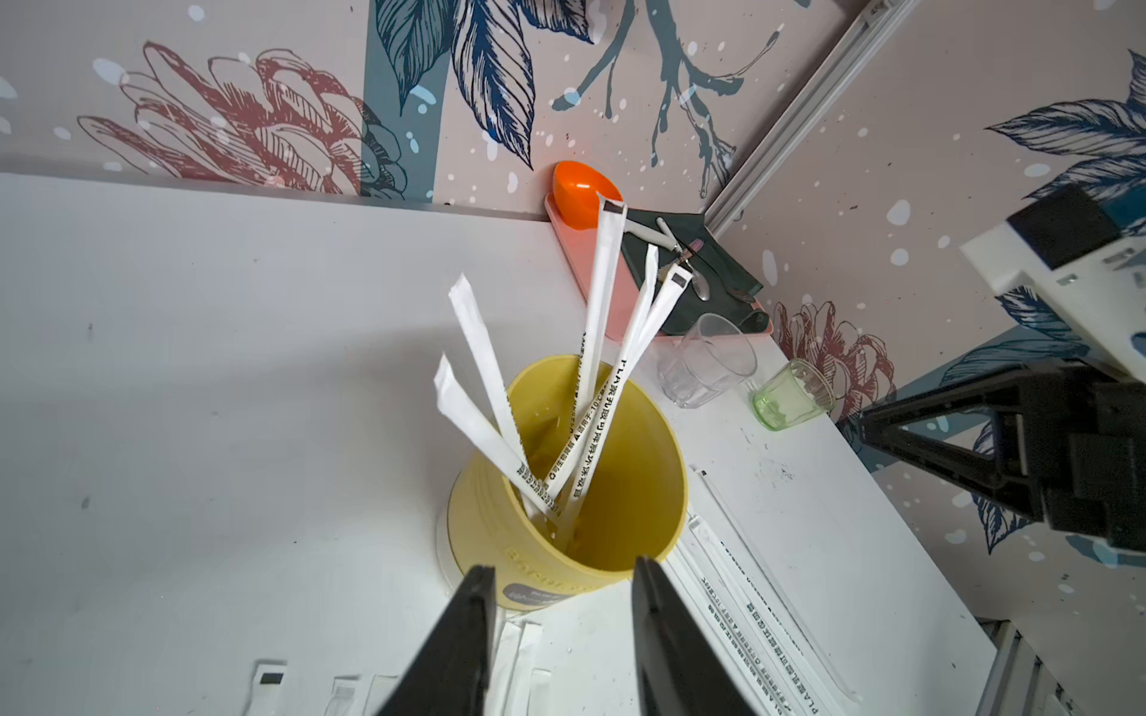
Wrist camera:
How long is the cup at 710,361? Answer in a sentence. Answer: The true length of the cup at 710,361, not its pixel size, is 11.4 cm.
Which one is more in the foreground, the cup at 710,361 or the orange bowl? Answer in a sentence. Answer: Between the cup at 710,361 and the orange bowl, the lens is nearest to the cup.
